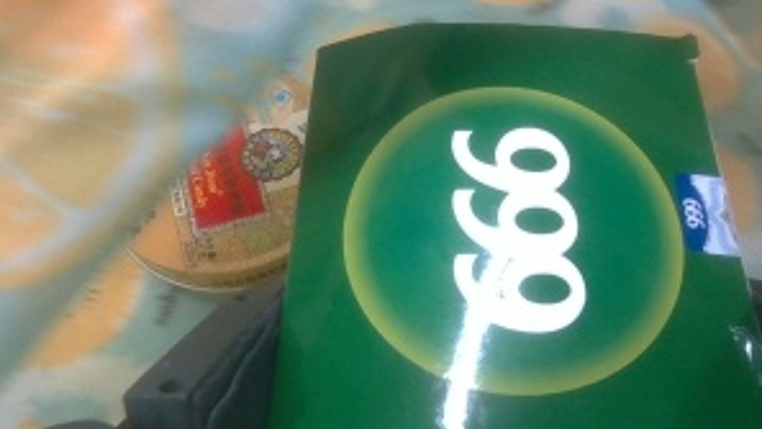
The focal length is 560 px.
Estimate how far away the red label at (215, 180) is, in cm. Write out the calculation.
Real size ≈ 1.8 cm
Endpoints: (187, 189), (246, 172)
Size in the image = √((246 − 187)² + (189 − 172)²) = 61 px
Depth = focal length × real size / size in the image = 560 × 1.8 / 61 = 16.5 cm
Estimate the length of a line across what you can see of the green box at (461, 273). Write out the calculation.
Real size ≈ 6.3 cm
Endpoints: (291, 279), (740, 264)
Size in the image = √((740 − 291)² + (279 − 264)²) = 449 px
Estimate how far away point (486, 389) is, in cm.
6.9
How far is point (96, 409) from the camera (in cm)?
14.3
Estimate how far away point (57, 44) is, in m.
0.188
